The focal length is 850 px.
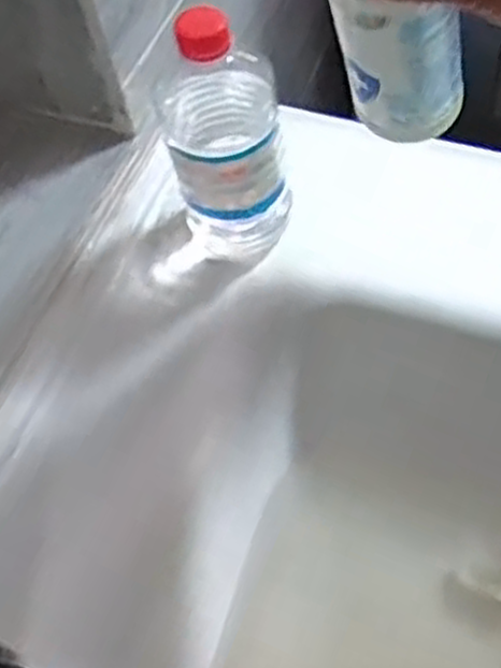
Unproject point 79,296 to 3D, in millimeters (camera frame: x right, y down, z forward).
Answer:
(-102, -26, 545)

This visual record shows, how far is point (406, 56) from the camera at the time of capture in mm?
389

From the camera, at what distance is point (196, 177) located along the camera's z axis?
49.7cm

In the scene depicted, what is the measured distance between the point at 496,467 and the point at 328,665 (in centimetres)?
15.1

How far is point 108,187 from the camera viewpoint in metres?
0.582

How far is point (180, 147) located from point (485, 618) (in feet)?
1.133

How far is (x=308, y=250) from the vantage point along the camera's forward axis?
0.630m

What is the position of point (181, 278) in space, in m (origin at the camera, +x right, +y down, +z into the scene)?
(-0.044, -0.038, 0.569)

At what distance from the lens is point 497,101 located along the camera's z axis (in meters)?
0.884

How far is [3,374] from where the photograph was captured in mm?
526

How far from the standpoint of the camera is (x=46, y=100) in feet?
1.953

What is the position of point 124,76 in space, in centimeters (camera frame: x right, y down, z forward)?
(-8.2, -16.6, 54.5)

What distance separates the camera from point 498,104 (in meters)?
0.887

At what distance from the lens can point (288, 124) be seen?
2.043 feet
